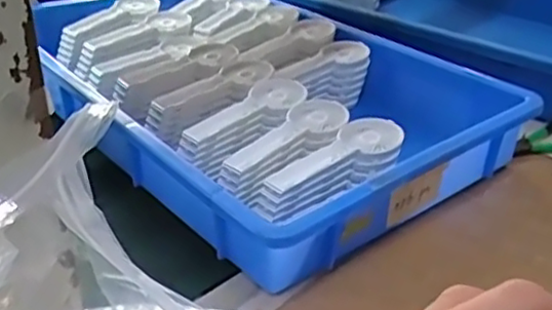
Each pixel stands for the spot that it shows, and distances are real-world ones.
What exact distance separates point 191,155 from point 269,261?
6.10 inches

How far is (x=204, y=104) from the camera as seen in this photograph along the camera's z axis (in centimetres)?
70.8

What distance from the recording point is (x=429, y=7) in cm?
121.9

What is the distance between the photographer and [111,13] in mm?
867

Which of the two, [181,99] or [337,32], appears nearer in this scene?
[181,99]

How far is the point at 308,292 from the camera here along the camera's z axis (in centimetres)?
55.3

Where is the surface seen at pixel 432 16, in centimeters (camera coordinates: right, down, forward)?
(27.3, -24.1, 122.1)

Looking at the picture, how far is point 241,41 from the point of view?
84.8 centimetres

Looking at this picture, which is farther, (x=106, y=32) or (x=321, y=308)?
(x=106, y=32)

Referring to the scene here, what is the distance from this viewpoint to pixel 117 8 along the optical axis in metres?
0.879

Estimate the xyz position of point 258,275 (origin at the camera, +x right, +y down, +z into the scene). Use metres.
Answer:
(-0.015, 0.098, 0.549)

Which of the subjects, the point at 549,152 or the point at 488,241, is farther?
the point at 549,152

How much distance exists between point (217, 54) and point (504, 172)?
339 mm

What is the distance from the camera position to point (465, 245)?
0.597m

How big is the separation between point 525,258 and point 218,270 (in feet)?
0.886

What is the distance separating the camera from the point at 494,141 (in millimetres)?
653

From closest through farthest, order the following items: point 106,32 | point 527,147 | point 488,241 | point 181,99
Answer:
point 488,241 → point 181,99 → point 527,147 → point 106,32

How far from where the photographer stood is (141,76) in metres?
0.745

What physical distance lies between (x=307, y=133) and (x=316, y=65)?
0.170 m

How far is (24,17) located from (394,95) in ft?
1.878

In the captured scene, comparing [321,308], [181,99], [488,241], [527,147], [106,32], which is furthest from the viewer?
[106,32]

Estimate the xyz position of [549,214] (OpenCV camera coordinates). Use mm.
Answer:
(262, 57, 662)

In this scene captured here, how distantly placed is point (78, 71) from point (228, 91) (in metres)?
0.231
